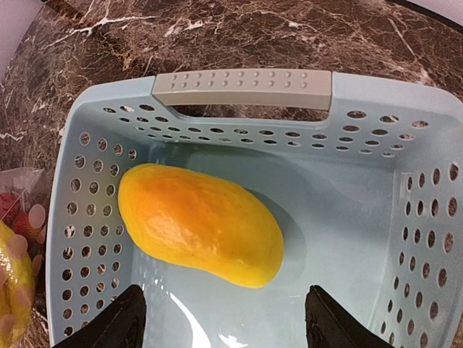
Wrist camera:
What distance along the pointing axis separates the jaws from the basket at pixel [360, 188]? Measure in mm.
66 mm.
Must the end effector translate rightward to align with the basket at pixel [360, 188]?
Yes.
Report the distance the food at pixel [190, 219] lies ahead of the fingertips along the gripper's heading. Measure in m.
0.045 m.
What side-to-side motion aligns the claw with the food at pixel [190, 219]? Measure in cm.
Left 1.9 cm.
